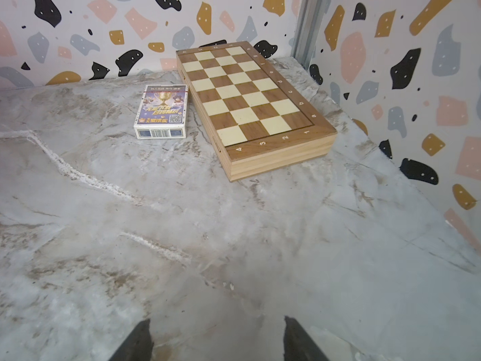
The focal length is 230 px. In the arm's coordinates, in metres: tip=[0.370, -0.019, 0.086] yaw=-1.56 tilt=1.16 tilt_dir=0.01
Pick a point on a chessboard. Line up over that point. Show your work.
Chessboard: pixel (248, 101)
Where the gripper would land: (217, 358)
Offset right in the picture ~ 0.035 m
Offset up in the picture ~ 0.238 m
Picture right, in the arm's axes = (cos(yaw), sin(yaw)) = (cos(-1.56), sin(-1.56)) = (0.011, -1.000)
Picture up, in the arm's axes = (-sin(yaw), cos(yaw)) = (1.000, 0.011)
Move = offset right * picture right + offset up * picture up = 0.035 * (0.011, -1.000) + 0.238 * (1.000, 0.011) = (0.238, -0.032) m
New position = tip + move = (0.370, -0.019) + (0.238, -0.032) = (0.608, -0.051) m
Distance to move = sqrt(0.238**2 + (-0.032)**2) = 0.240 m
Lined up before the move (within 0.02 m)? 0.240 >= 0.02, so no
